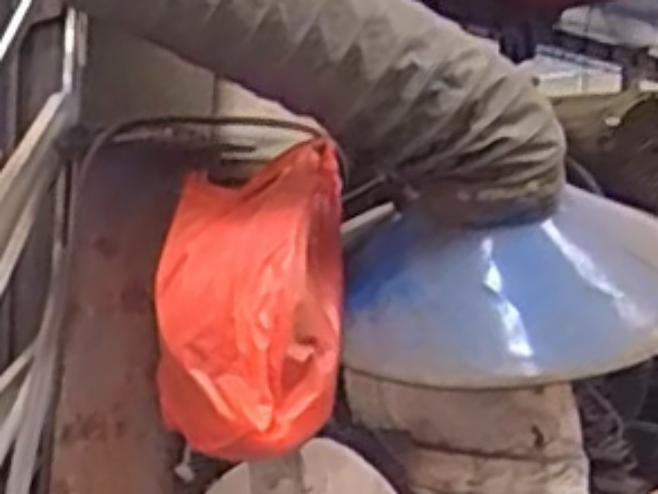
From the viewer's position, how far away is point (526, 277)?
53.38 inches

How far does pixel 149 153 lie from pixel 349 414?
38.0cm

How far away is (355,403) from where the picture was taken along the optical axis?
1.440 m

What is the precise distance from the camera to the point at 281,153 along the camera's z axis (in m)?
1.408

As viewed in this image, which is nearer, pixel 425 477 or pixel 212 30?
pixel 212 30

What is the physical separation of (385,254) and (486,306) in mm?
133

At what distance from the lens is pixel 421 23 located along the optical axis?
124.9 cm

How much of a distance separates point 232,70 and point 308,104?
8.2cm

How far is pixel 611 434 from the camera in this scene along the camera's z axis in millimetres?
2777

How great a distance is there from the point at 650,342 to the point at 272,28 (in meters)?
0.506

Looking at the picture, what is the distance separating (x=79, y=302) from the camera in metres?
1.341

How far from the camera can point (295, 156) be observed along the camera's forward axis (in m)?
1.396

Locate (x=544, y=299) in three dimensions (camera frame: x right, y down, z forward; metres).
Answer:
(0.229, 0.056, 1.344)

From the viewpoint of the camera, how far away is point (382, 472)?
8.489 feet

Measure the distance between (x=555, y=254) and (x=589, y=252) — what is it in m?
0.036

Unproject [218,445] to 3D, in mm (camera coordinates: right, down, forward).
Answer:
(-114, 206, 1289)

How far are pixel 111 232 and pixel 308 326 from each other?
25.5 cm

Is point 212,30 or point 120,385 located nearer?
point 212,30

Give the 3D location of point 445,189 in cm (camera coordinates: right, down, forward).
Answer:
(12.2, -6.0, 132.2)

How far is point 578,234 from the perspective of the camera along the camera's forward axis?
4.476 feet
